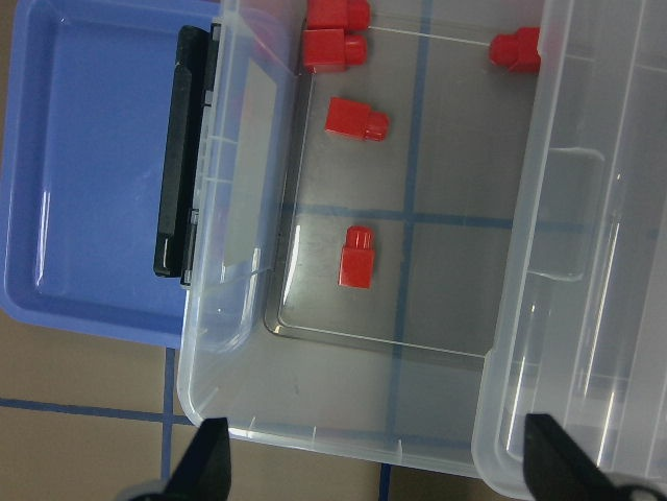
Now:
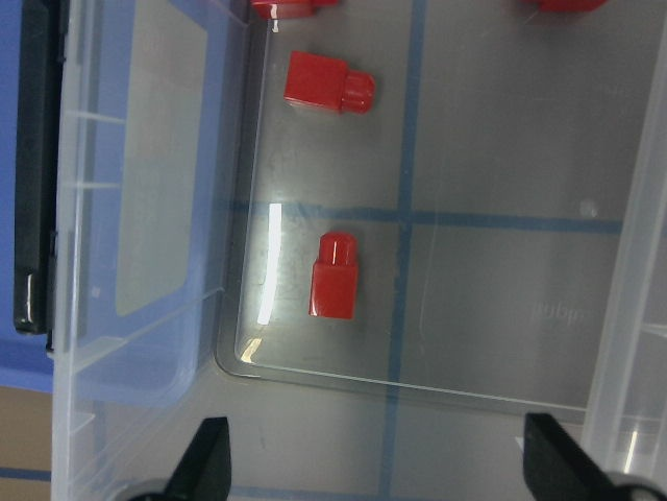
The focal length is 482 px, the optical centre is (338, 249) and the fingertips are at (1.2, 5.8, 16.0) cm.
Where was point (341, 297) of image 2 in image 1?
[361, 272]
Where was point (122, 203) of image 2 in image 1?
[231, 193]
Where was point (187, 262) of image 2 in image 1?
[254, 241]
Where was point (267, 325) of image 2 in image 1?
[303, 295]
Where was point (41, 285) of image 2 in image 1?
[174, 245]
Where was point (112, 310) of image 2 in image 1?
[218, 263]
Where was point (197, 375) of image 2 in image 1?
[251, 332]
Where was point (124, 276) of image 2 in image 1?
[225, 242]
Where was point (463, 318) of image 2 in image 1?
[451, 294]
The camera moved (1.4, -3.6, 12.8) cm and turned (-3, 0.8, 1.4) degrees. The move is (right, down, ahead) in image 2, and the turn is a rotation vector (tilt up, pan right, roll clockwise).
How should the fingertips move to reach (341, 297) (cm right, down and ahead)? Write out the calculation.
In image 1: (361, 272)
Lens distortion: small
With the camera's turn undone = (361, 272) rotated by (3, -0.8, -1.4) degrees = (354, 246)
Disparity in y = 246 - 297 = -51 px
Pixels from centre = 246 - 249 = -3 px
Depth = (focal length * move down - pixels from centre * move ahead) / disparity = (482 * (-3.6) - (-3) * 12.8) / (-51) = (-1735.2 - (-38.4)) / (-51) = -1696.8 / (-51) = 33.3 cm
Right of the camera = (x - centre x) * depth / focal length = (341 - 338) * 33.3 / 482 = 0.2 cm
Down from the camera = (y - centre y) * depth / focal length = (297 - 249) * 33.3 / 482 = 3.3 cm
Offset = (right, down, depth) - fingertips = (0.2, 3.3, 33.3) - (1.2, 5.8, 16.0) = (-1.0, -2.5, 17.3) cm
Between the fingers? no
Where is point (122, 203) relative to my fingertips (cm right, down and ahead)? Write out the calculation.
In image 1: (231, 193)
Lens distortion: small
With the camera's turn undone = (231, 193) rotated by (3, -0.8, -1.4) degrees = (221, 170)
Disparity in x = 221 - 122 = 99 px
Pixels from centre = 221 - 338 = -117 px
Depth = (focal length * move right - pixels from centre * move ahead) / disparity = (482 * 1.4 - (-117) * 12.8) / 99 = (674.8 - (-1497.6)) / 99 = 2172.4 / 99 = 21.9 cm
Right of the camera = (x - centre x) * depth / focal length = (122 - 338) * 21.9 / 482 = -9.8 cm
Down from the camera = (y - centre y) * depth / focal length = (203 - 249) * 21.9 / 482 = -2.1 cm
Offset = (right, down, depth) - fingertips = (-9.8, -2.1, 21.9) - (1.2, 5.8, 16.0) = (-11.0, -7.9, 5.9) cm
Between the fingers? no
